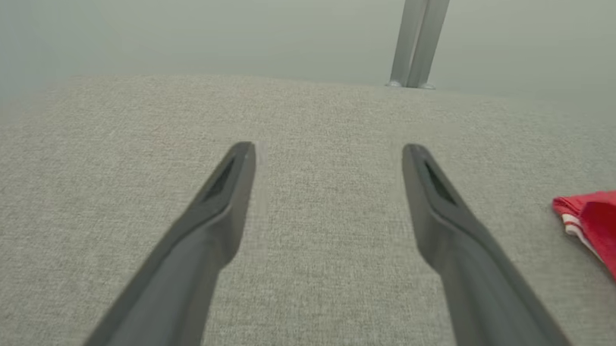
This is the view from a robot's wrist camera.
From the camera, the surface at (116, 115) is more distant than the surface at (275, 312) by 0.135 m.
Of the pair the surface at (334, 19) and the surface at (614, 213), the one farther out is the surface at (334, 19).
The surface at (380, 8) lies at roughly 0.635 m from the camera.
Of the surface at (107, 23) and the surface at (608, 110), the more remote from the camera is the surface at (107, 23).
